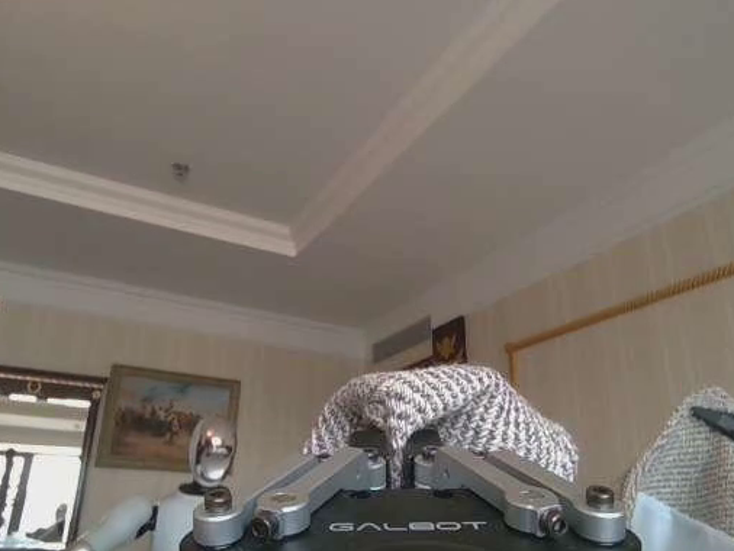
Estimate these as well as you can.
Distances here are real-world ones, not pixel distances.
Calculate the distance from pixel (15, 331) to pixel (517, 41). 308.2 cm
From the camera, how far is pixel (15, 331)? 326.6 cm
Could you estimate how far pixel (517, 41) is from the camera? 183.4 cm
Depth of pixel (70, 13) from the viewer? 188.6 cm
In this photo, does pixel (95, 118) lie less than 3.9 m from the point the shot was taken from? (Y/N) Y
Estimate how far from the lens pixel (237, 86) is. 218.0 cm
